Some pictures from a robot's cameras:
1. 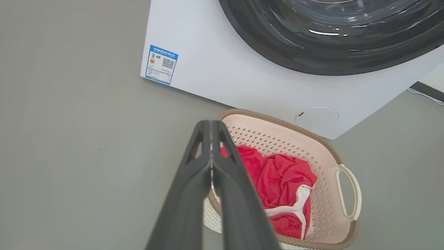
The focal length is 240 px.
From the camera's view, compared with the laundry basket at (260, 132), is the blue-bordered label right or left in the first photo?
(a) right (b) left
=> (b)
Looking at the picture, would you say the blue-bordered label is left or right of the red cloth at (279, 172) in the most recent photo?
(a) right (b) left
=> (b)
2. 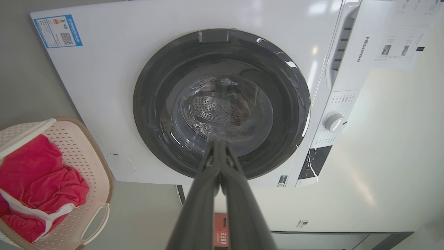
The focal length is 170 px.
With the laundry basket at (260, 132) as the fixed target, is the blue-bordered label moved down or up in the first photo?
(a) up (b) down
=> (b)
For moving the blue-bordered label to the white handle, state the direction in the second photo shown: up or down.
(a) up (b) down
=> (b)
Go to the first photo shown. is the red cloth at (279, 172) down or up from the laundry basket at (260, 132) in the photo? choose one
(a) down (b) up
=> (a)
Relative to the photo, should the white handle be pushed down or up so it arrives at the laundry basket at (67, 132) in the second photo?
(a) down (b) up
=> (b)
